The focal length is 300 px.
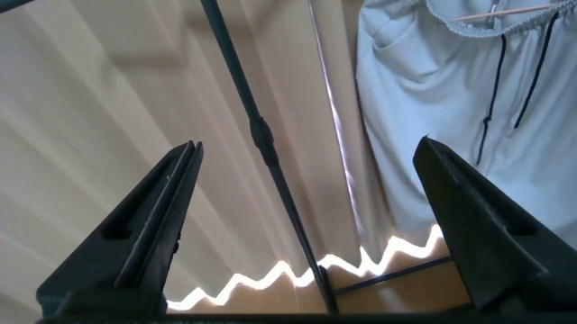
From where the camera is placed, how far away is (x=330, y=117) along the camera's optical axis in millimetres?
691

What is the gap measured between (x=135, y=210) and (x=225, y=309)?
47.06 inches

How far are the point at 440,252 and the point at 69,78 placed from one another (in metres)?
1.217

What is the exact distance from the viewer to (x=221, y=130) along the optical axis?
695mm

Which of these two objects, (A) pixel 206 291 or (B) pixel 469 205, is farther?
(A) pixel 206 291

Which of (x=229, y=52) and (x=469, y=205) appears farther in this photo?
(x=229, y=52)

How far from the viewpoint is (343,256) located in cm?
112.2

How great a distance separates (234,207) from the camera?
0.876 metres

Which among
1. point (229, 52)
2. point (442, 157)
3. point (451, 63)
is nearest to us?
point (442, 157)

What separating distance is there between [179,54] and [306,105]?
0.288 meters

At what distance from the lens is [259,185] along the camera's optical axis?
2.663ft

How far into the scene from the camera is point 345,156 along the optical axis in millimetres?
778

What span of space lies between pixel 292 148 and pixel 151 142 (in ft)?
1.125

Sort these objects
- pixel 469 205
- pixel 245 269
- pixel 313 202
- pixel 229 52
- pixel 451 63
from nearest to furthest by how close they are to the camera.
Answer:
pixel 469 205 < pixel 229 52 < pixel 451 63 < pixel 313 202 < pixel 245 269

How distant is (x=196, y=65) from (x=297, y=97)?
0.747ft

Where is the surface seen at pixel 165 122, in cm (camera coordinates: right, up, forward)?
(-25.4, 8.9, 64.0)

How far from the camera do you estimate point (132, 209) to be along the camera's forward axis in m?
0.135

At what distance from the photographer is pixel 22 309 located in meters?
1.124

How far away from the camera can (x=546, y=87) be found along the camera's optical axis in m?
0.430

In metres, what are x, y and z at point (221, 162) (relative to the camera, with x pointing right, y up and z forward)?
(-0.158, 0.003, 0.763)

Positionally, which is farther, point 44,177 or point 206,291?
point 206,291

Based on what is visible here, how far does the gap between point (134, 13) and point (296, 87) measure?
332 mm

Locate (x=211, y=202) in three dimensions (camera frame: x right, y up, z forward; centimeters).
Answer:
(-19.7, -10.6, 81.6)
